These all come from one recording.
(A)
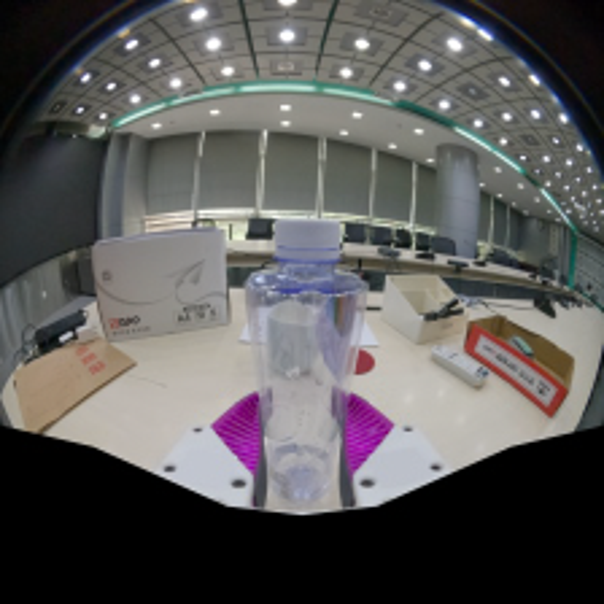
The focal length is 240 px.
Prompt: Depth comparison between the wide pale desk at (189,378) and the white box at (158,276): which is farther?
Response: Of the wide pale desk at (189,378) and the white box at (158,276), the more remote from the camera is the white box.

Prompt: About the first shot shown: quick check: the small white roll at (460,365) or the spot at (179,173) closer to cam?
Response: Between the small white roll at (460,365) and the spot at (179,173), the one that comes first in depth is the small white roll at (460,365).

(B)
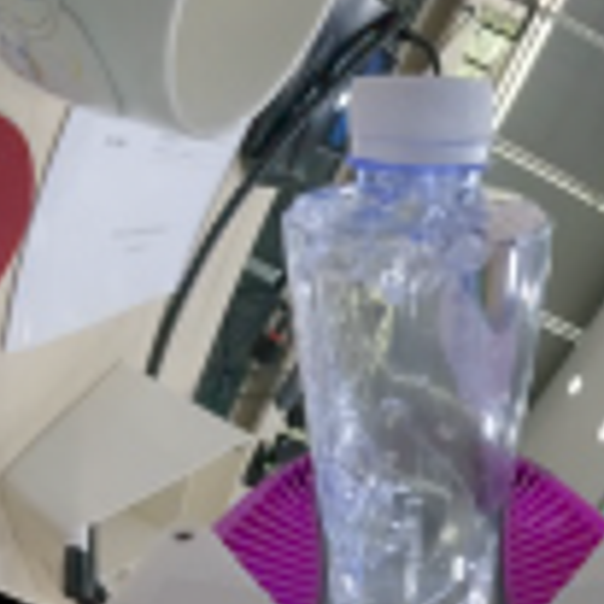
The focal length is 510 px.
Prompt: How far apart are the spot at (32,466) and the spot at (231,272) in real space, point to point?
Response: As the crow flies, the spot at (32,466) to the spot at (231,272) is 1.1 ft.

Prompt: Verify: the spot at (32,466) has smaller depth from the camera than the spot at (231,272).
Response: yes

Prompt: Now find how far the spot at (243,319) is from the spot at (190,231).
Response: Going straight from the spot at (190,231) to the spot at (243,319) covers 5.0 ft.

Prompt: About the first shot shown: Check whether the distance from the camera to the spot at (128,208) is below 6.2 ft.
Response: no

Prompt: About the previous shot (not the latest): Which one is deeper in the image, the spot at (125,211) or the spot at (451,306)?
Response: Out of the spot at (451,306) and the spot at (125,211), the one further from the camera is the spot at (125,211).

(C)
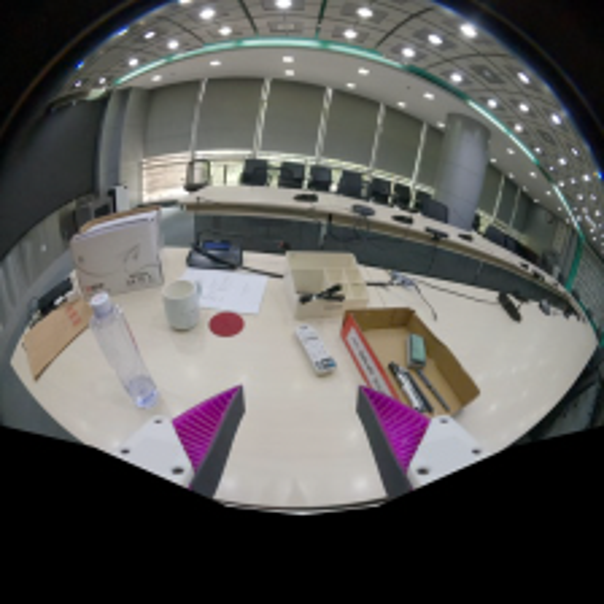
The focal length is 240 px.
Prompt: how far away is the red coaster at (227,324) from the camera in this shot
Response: The camera's distance to the red coaster at (227,324) comes out to 1.9 ft.

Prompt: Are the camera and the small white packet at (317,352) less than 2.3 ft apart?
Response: yes

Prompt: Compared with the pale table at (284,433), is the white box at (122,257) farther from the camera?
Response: yes

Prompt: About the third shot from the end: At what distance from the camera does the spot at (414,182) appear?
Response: The range from the camera to the spot at (414,182) is 17.1 ft.

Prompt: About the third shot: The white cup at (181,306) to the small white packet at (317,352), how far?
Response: The segment joining the white cup at (181,306) and the small white packet at (317,352) has a length of 1.1 ft.

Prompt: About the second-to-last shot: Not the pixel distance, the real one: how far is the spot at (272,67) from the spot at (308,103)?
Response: From the spot at (272,67) to the spot at (308,103) it is 1.0 ft.

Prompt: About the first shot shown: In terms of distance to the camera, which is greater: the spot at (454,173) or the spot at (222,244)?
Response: When the spot at (454,173) and the spot at (222,244) are compared by camera distance, the farther is the spot at (454,173).

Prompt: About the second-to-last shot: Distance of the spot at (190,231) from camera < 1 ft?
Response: no

